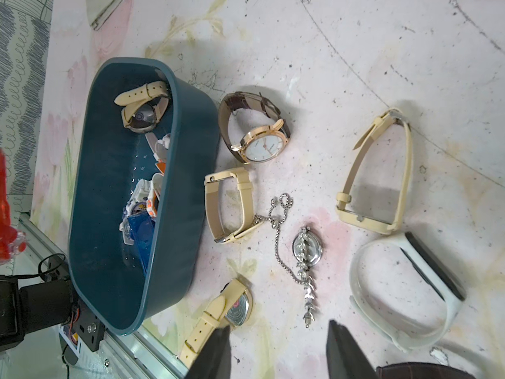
Horizontal and vertical move so the jaws point at the cream-strap watch @ 391,118?
(A) left 7.6 centimetres, up 4.2 centimetres (B) left 7.6 centimetres, down 4.2 centimetres (C) right 7.6 centimetres, down 4.2 centimetres (D) right 7.6 centimetres, up 4.2 centimetres
D
Report the distance the cream-strap watch @ 391,118 lies ahead of the fingertips along the gripper's heading.
(A) 7.0 centimetres (B) 12.3 centimetres
B
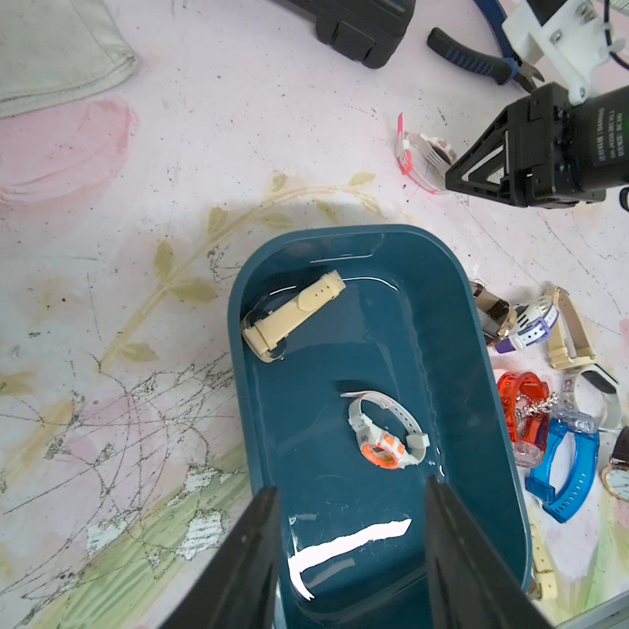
Report the distance the brown-strapped watch @ 625,475 lies ahead of the fingertips along the gripper's heading.
(A) 36.1 centimetres (B) 24.4 centimetres (C) 16.6 centimetres
C
